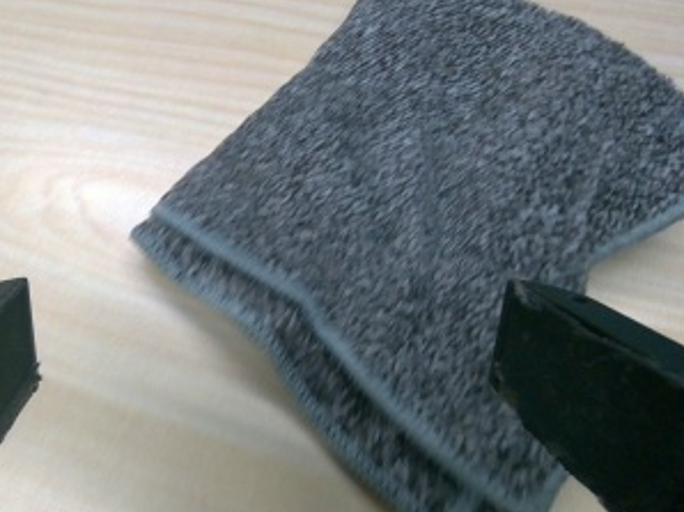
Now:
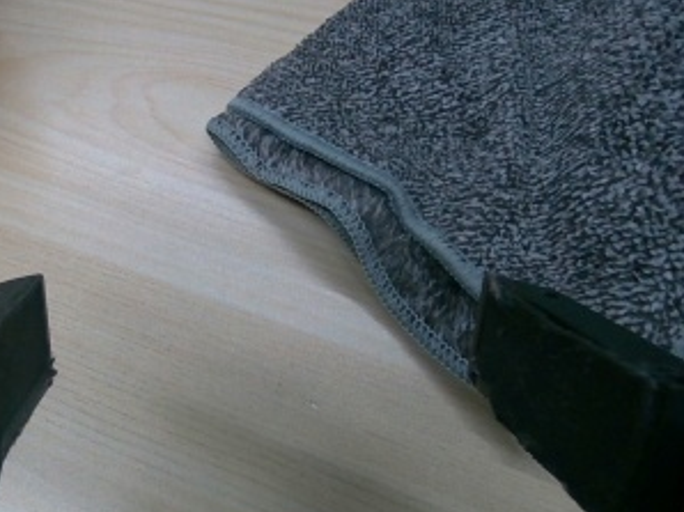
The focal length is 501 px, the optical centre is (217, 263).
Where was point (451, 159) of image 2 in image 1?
[362, 265]
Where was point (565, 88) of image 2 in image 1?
[464, 193]
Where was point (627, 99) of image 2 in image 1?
[511, 213]
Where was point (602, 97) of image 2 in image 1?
[491, 209]
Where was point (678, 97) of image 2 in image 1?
[555, 212]
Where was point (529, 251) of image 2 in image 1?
[433, 360]
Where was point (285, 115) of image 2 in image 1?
[204, 224]
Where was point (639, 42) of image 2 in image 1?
[522, 154]
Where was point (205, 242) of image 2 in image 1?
[132, 350]
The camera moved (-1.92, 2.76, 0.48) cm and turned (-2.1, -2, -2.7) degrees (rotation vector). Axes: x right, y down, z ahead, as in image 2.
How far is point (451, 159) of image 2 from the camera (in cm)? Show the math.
Same point in image 1: (362, 265)
Lens distortion: small
Corrected for the turn = (362, 265) rotated by (2.1, 2, 2.7) degrees = (381, 254)
Shift in y = 254 - 159 = 95 px
Pixels from centre = 254 - 263 = -9 px
Depth = (focal length · move down - pixels from centre · move ahead) / shift = (501 · 2.76 - (-9) · 0.48) / 95 = (1382.76 - (-4.32)) / 95 = 1387.08 / 95 = 14.6 cm
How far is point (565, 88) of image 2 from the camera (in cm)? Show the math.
Same point in image 1: (464, 193)
Lens distortion: small
Corrected for the turn = (464, 193) rotated by (2.1, 2, 2.7) degrees = (491, 185)
Shift in y = 185 - 88 = 97 px
Pixels from centre = 185 - 263 = -78 px
Depth = (focal length · move down - pixels from centre · move ahead) / shift = (501 · 2.76 - (-78) · 0.48) / 97 = (1382.76 - (-37.44)) / 97 = 1420.2 / 97 = 14.6 cm
